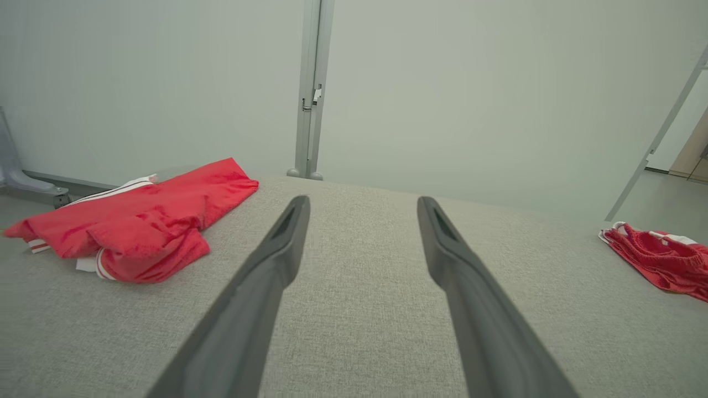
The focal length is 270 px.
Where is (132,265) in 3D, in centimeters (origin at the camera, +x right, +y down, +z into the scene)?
(-17.8, 6.0, 21.3)

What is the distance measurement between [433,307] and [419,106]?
562 mm

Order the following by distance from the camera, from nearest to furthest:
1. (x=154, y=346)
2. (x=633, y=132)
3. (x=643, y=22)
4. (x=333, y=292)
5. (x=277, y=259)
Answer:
(x=277, y=259)
(x=154, y=346)
(x=333, y=292)
(x=643, y=22)
(x=633, y=132)

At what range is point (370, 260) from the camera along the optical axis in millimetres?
302

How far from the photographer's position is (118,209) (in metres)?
0.295

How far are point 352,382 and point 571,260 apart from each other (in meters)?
0.351

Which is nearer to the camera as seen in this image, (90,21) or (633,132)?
(90,21)

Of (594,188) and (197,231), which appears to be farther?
(594,188)

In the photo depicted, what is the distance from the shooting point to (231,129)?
74.2 centimetres

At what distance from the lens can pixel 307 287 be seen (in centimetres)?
26.0

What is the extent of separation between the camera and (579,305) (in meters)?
0.289

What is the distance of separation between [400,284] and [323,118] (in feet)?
1.819

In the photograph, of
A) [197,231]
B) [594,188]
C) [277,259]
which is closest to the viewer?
[277,259]

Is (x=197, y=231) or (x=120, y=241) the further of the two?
(x=197, y=231)

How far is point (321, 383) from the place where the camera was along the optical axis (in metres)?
0.194

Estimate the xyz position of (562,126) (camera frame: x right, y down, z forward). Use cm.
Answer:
(55.2, -17.0, 70.1)

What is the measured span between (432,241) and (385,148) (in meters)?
0.691

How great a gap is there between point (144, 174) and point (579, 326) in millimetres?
1041

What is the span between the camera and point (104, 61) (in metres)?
0.665

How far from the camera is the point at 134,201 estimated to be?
12.42 inches

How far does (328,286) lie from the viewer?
0.265 meters

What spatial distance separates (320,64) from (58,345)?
0.662 m

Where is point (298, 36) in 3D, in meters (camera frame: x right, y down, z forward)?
(-0.131, -0.368, 0.637)
